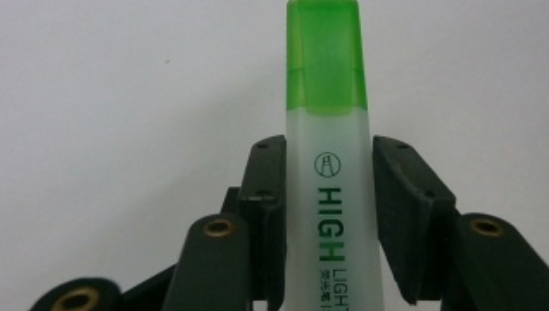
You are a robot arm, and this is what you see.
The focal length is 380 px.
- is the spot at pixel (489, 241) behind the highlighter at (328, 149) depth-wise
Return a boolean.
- false
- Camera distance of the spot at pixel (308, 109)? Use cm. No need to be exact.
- I'd say 9 cm.
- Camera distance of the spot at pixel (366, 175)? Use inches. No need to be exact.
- It's 4 in away.
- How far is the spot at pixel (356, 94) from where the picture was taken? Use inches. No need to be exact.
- Around 4 in.
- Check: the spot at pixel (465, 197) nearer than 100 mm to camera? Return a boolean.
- false
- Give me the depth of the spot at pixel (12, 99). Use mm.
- Its depth is about 202 mm.
